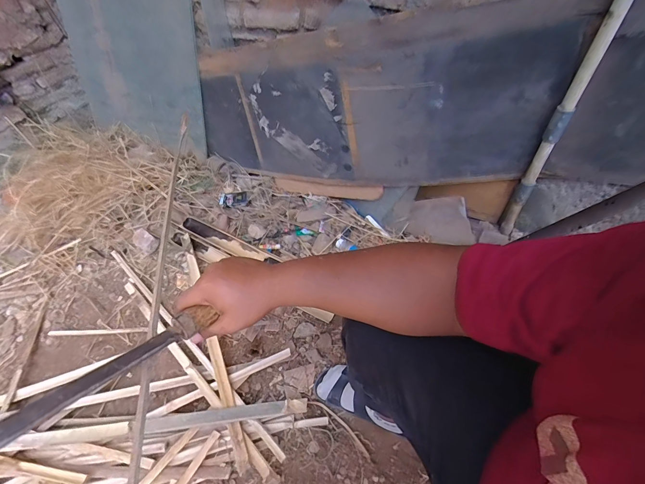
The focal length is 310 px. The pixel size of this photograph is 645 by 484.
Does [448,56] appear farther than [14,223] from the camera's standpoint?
No

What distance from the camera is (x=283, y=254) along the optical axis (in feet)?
3.533

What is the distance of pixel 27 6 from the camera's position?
1335mm

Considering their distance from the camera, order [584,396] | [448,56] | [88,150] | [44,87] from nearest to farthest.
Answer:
1. [584,396]
2. [448,56]
3. [88,150]
4. [44,87]

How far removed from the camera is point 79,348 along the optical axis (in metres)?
0.944

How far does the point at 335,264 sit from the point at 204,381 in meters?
0.629

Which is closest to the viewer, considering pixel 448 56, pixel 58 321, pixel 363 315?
pixel 363 315

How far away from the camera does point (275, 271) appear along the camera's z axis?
1.224 feet

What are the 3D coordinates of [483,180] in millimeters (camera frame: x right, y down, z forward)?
(484, -185, 930)

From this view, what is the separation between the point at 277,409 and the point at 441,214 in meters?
0.742

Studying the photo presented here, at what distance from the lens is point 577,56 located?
714mm

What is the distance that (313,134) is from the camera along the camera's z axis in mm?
984

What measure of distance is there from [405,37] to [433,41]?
0.223 feet

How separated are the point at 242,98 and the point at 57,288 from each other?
91.0 cm

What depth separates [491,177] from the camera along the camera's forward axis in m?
0.913

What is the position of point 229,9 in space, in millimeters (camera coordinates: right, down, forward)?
(-312, -783, 1042)

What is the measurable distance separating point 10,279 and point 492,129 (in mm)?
1594

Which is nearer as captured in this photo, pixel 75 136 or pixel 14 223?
pixel 14 223

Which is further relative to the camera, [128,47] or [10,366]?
[128,47]

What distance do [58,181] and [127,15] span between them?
701 mm

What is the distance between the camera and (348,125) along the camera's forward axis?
0.911m

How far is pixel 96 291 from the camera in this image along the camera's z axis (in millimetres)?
1052

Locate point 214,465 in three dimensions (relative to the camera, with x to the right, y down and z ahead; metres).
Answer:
(-0.243, 0.503, 0.696)
